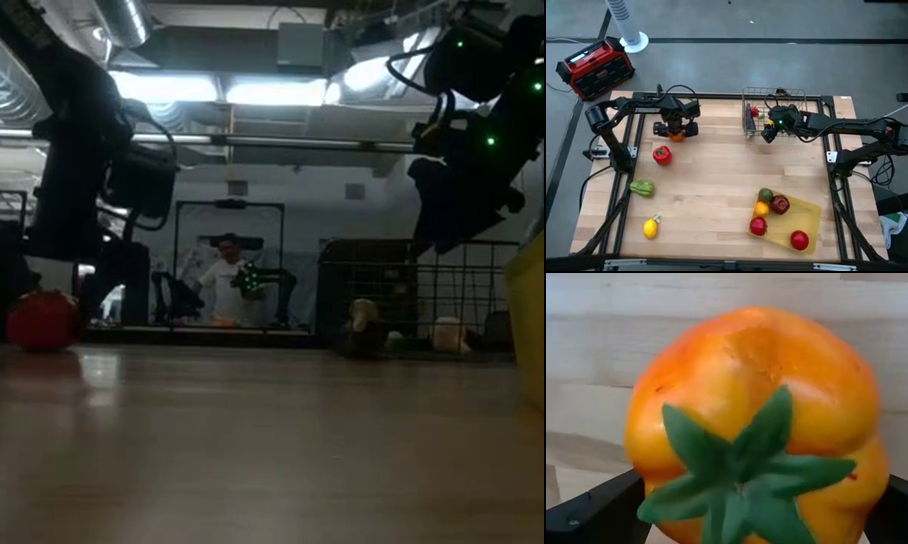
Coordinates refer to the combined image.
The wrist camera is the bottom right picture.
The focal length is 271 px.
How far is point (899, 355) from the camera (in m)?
0.103
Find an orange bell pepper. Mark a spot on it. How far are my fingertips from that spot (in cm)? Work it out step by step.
Where the fingertips would meet: pixel (746, 472), depth ~ 11.0 cm
Orange bell pepper: pixel (760, 431), depth ~ 6.6 cm
Forward = object depth - fingertip depth = 6.6 - 11.0 = -4.4 cm
Right of the fingertips ~ 0.0 cm
Down from the fingertips ~ -1.8 cm
Total distance = sqrt(forward**2 + right**2 + down**2) = sqrt((-4.4)**2 + 0.0**2 + (-1.8)**2) = 4.8 cm
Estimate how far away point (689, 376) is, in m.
0.070
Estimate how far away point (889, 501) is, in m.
0.077
